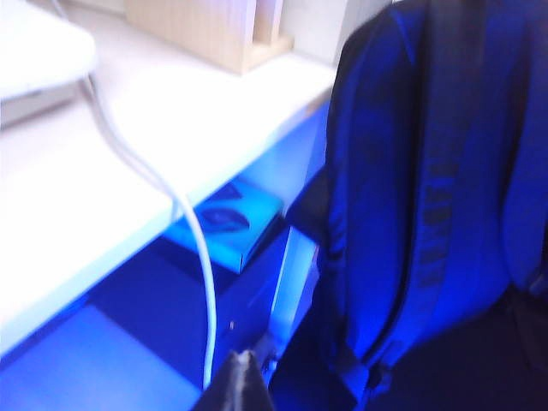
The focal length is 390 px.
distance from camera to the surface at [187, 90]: 16 inches
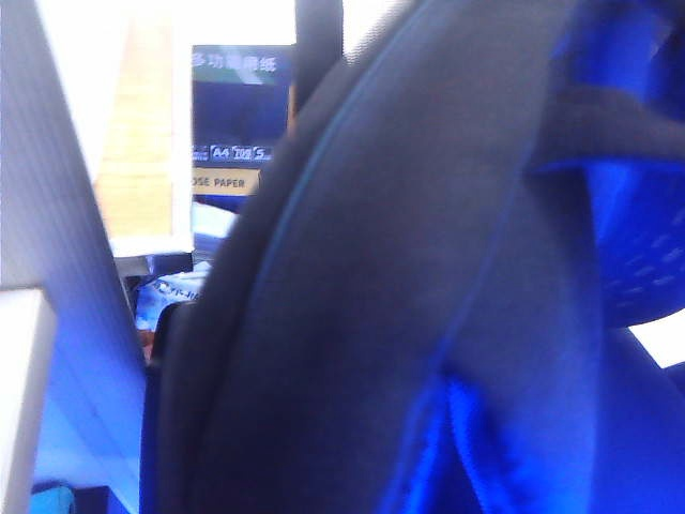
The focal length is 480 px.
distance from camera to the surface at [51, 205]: 7 inches
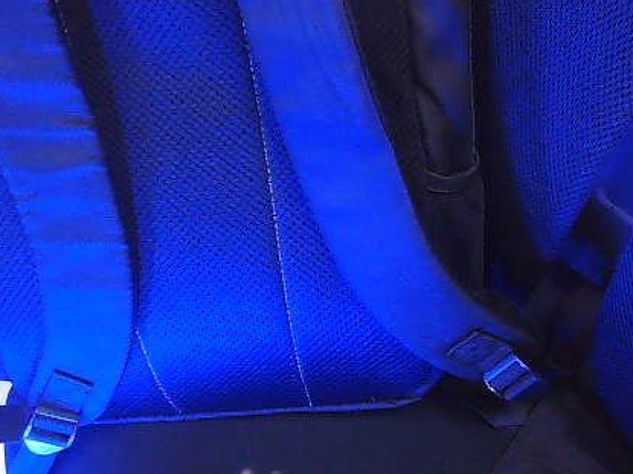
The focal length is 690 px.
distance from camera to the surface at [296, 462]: 19 inches
